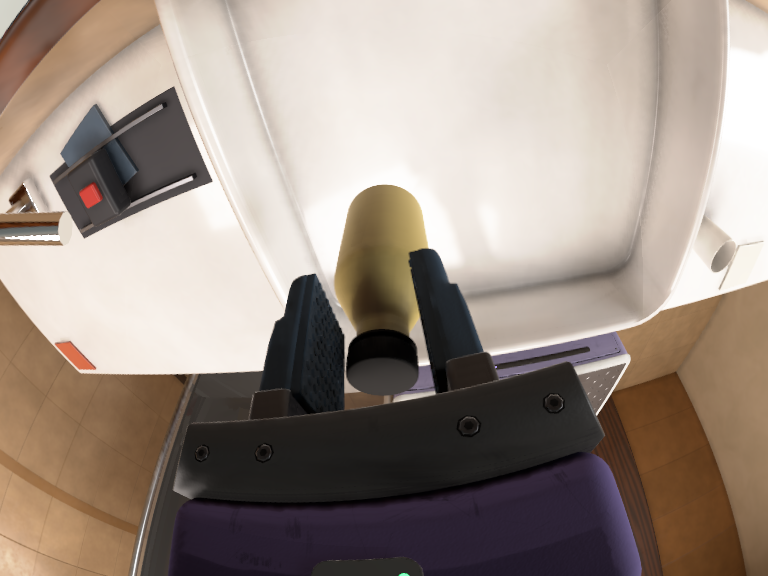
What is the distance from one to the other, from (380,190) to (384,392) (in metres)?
0.122

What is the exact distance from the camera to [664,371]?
243.2cm

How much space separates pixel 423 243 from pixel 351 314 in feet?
0.180

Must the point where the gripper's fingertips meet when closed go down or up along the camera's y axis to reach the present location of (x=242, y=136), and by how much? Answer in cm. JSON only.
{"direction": "up", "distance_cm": 14.8}

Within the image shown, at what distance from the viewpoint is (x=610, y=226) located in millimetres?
395

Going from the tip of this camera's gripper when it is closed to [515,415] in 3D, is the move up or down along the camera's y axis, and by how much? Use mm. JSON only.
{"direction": "down", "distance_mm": 20}

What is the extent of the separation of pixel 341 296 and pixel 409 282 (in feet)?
0.111

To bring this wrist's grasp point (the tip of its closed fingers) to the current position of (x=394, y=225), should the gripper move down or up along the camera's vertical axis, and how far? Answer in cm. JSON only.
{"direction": "up", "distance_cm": 3.6}

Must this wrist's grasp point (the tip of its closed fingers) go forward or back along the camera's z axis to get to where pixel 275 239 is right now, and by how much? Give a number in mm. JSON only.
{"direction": "forward", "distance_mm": 196}

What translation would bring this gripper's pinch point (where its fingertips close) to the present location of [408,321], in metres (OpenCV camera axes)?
(0.015, 0.010, 0.013)

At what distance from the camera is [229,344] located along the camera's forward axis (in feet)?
1.998

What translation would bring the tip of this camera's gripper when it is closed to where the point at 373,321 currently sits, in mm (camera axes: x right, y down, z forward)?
(0, 10, 5)

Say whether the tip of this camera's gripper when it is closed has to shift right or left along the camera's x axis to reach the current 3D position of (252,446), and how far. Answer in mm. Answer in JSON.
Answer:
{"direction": "left", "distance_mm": 25}

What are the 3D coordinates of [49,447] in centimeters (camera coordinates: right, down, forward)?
(-189.3, 90.3, 100.7)

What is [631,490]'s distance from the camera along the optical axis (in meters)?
1.814

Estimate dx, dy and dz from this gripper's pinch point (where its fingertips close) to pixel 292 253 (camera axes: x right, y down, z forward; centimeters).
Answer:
(-10.1, -4.4, 23.6)

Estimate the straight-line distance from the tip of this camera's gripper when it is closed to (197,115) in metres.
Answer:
0.222

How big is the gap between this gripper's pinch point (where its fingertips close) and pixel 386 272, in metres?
0.020

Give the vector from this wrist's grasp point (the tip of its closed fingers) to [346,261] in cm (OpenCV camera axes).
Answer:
(-1.4, -1.7, 2.5)

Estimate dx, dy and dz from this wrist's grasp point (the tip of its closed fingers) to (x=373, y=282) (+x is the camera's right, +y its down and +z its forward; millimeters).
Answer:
(0, -7, 14)
